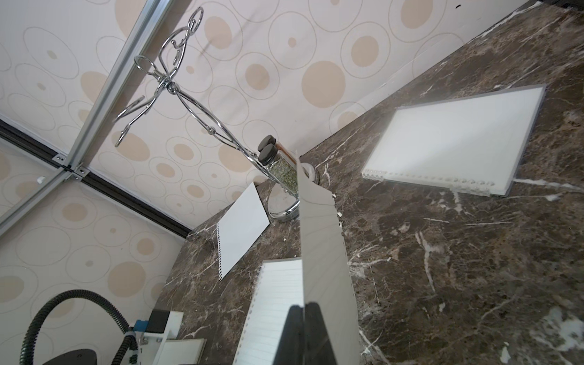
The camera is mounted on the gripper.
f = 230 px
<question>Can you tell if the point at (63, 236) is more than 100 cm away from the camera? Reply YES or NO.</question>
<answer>NO</answer>
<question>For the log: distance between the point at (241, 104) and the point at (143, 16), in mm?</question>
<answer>Somewhere around 241 mm.</answer>
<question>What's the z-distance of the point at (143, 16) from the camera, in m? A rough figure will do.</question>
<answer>0.46 m, roughly.</answer>
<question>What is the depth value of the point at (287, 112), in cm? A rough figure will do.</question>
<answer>61 cm, roughly.</answer>
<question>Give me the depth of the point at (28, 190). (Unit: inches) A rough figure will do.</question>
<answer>Estimated at 28 in.</answer>
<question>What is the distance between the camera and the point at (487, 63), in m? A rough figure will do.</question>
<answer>The point at (487, 63) sits about 0.36 m away.</answer>
